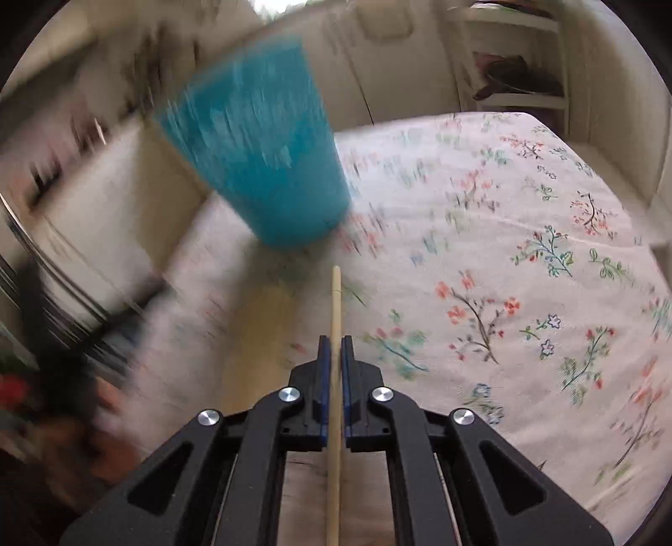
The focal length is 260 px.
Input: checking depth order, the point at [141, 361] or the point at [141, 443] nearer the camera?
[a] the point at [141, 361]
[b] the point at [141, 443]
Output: [b]
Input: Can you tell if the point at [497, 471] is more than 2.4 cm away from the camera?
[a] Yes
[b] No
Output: [a]
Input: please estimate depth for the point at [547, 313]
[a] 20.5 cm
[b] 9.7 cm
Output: [b]
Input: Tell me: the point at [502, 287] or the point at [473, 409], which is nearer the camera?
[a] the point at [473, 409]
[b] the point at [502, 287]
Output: [a]
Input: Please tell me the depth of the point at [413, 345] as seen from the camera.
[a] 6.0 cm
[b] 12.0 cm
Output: [b]
